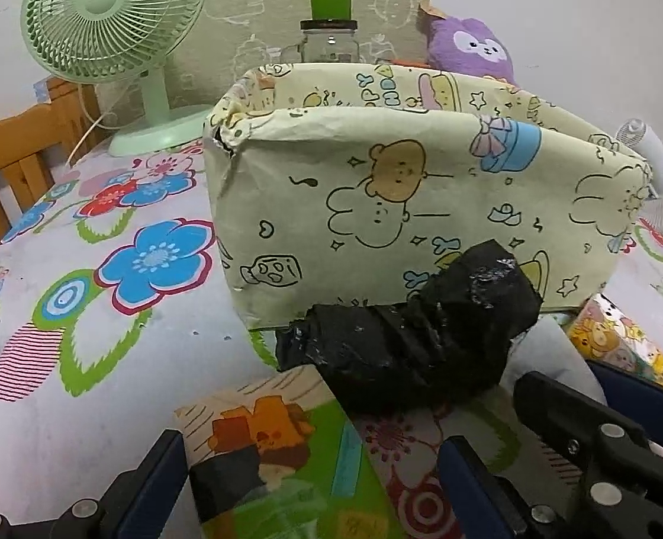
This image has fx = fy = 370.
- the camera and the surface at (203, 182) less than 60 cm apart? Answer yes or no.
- Yes.
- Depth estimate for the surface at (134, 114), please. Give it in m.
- Roughly 0.517 m.
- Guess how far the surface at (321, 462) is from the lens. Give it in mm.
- Roughly 94 mm.
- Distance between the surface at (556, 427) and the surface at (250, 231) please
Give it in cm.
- Roughly 11.4 cm.
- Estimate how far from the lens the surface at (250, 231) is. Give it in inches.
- Roughly 4.8 in.
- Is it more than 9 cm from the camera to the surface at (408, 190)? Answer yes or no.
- Yes.
